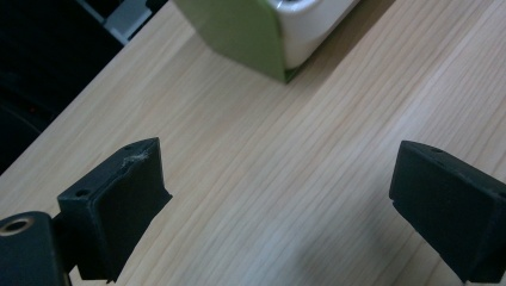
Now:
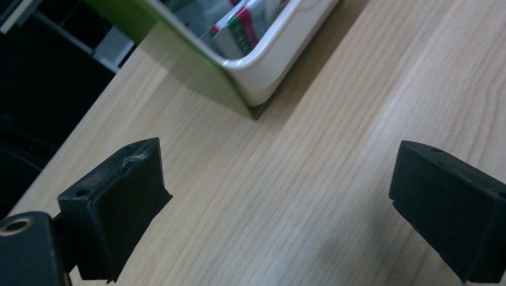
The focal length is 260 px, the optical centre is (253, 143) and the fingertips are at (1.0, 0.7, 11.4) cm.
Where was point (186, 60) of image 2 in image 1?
[228, 8]
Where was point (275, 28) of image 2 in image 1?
out of view
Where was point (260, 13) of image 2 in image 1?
out of view
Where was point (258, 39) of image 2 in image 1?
out of view
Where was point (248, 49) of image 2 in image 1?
out of view
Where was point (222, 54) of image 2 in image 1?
out of view
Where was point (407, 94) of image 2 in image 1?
[449, 73]
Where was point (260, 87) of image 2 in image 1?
[305, 39]
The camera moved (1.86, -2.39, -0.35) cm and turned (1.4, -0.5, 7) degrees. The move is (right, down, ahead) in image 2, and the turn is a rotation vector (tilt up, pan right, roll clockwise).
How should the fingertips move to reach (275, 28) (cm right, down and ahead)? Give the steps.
In image 1: out of view, so can't triangulate
Depth by eye ~ 13.0 cm
Right of the camera = (x - centre x) * depth / focal length = (275 - 253) * 13.0 / 260 = 1.1 cm
Down from the camera = (y - centre y) * depth / focal length = (28 - 143) * 13.0 / 260 = -5.8 cm
Offset = (right, down, depth) - fingertips = (1.1, -5.8, 13.0) - (1.0, 0.7, 11.4) = (0.1, -6.5, 1.6) cm
Between the fingers? no
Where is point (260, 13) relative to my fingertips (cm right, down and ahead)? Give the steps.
In image 1: out of view, so can't triangulate
Depth by eye ~ 13.2 cm
Right of the camera = (x - centre x) * depth / focal length = (260 - 253) * 13.2 / 260 = 0.4 cm
Down from the camera = (y - centre y) * depth / focal length = (13 - 143) * 13.2 / 260 = -6.6 cm
Offset = (right, down, depth) - fingertips = (0.4, -6.6, 13.2) - (1.0, 0.7, 11.4) = (-0.6, -7.3, 1.8) cm
Between the fingers? no
